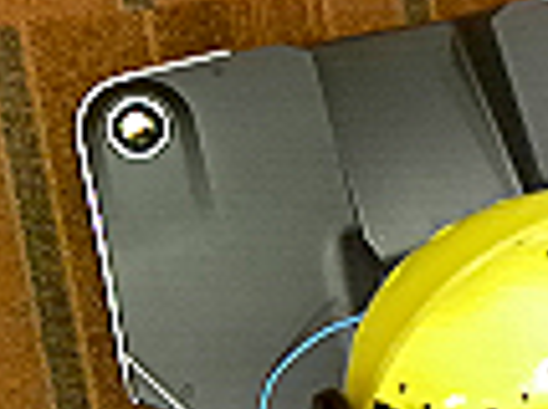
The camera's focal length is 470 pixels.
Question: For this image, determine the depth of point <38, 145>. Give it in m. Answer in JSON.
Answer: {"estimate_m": 0.646}

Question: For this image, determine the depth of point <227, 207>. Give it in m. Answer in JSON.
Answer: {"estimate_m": 0.416}

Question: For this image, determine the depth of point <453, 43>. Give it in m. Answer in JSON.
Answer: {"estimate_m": 0.486}

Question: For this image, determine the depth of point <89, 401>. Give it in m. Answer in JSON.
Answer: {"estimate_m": 0.664}

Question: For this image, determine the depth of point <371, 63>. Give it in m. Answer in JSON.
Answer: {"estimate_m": 0.467}

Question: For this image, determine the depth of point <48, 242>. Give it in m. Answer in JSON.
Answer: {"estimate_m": 0.650}

